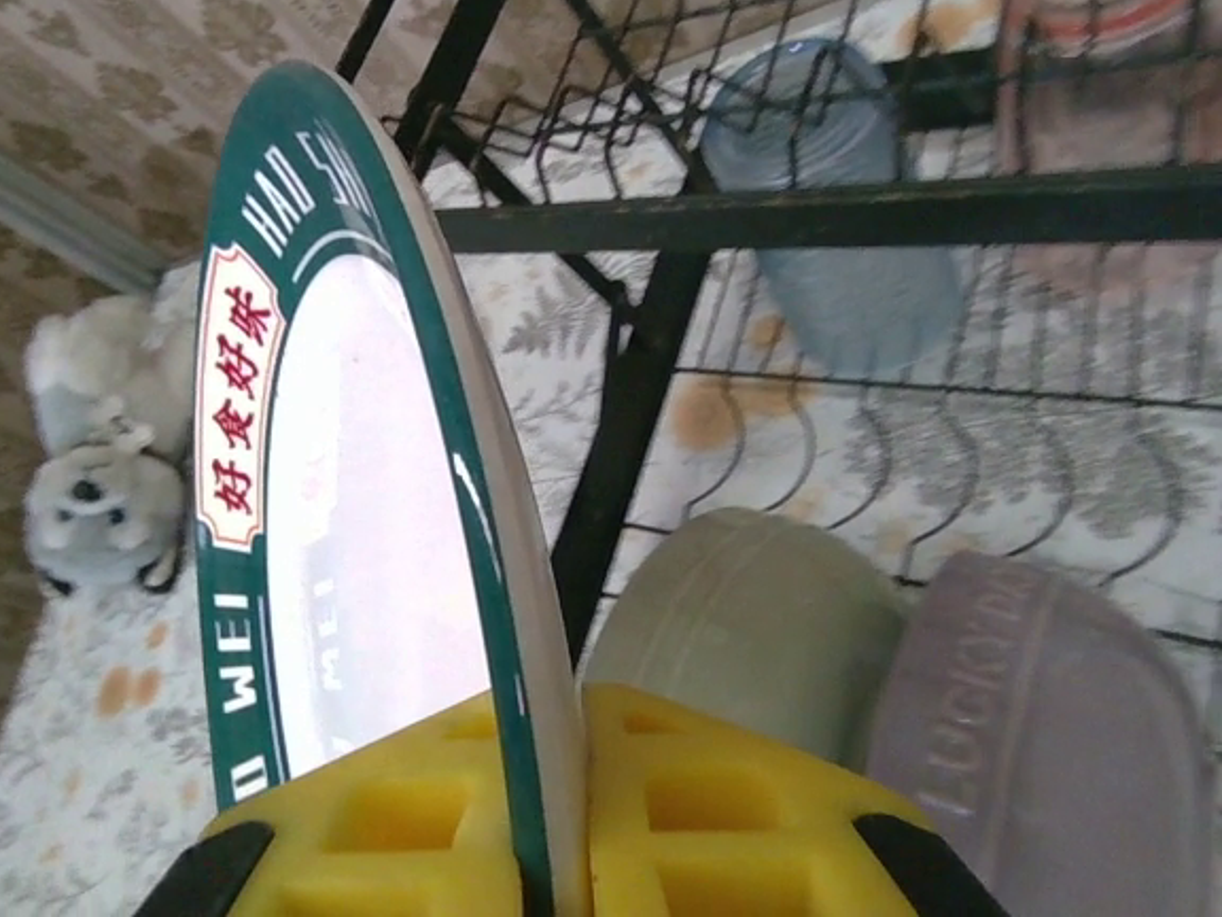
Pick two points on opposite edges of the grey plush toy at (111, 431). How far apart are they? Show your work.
Real span: about 23.3 cm
Opposite edges: (111, 298), (111, 584)
Apparent span = 584 - 298 = 286 px
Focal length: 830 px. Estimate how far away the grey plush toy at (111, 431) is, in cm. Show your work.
Depth = focal length * real span / apparent span = 830 * 23.3 / 286 = 67.6 cm
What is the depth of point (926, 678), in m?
0.202
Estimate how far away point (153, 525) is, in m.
0.642
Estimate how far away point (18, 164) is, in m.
0.813
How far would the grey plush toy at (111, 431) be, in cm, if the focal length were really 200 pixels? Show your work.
Depth = focal length * real span / apparent span = 200 * 23.3 / 286 = 16.3 cm
